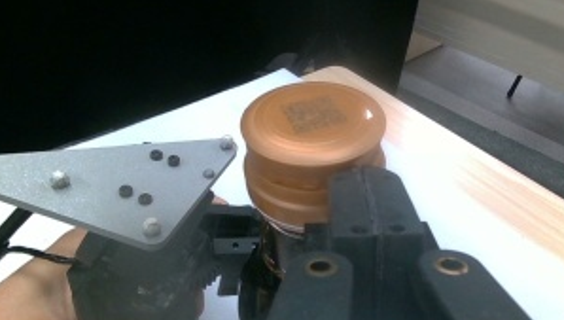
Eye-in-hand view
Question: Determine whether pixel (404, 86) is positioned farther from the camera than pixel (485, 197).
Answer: yes

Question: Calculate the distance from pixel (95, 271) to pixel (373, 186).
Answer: That's roughly 13.5 cm.

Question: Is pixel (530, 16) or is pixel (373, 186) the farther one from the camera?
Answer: Pixel (530, 16) is further away.

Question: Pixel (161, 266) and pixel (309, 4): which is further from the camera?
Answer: Pixel (309, 4) lies farther out.

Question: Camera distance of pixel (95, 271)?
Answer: Its depth is about 17.9 cm.

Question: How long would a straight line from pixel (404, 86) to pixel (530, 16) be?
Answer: Around 64.6 cm.

